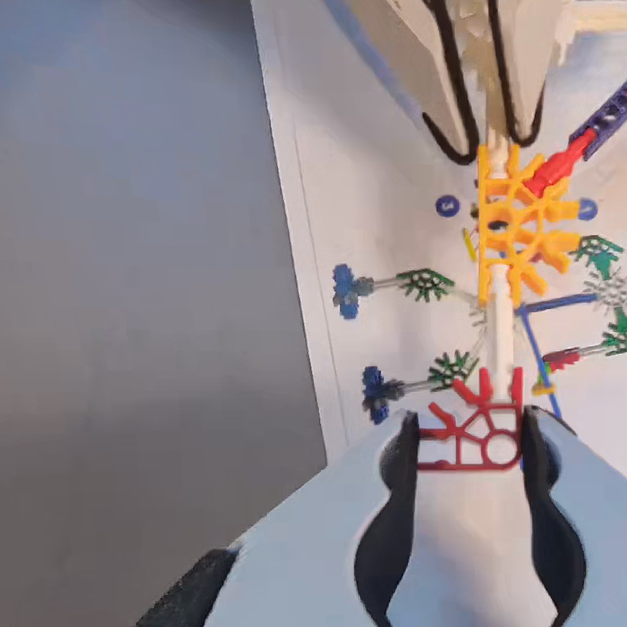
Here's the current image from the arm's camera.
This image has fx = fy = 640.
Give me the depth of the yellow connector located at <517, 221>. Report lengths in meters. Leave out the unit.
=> 0.148
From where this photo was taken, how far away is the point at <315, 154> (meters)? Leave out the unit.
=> 0.207
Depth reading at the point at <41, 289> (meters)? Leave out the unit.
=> 0.210
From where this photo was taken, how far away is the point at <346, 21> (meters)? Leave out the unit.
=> 0.224
